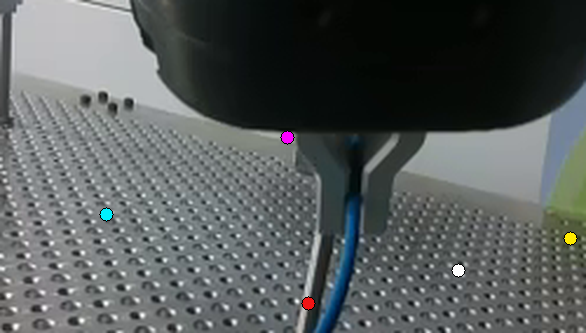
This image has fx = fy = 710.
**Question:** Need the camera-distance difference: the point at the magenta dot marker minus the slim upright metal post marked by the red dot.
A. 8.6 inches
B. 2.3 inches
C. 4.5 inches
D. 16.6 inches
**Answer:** D

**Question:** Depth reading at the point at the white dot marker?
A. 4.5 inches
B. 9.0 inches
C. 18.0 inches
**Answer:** C

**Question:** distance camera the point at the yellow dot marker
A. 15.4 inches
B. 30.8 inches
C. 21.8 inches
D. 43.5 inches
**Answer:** C

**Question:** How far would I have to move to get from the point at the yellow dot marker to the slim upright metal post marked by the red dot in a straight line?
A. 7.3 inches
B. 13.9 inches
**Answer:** B

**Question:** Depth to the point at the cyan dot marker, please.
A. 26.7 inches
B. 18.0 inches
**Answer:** B

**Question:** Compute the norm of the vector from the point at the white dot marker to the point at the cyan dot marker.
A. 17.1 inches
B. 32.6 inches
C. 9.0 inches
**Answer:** C

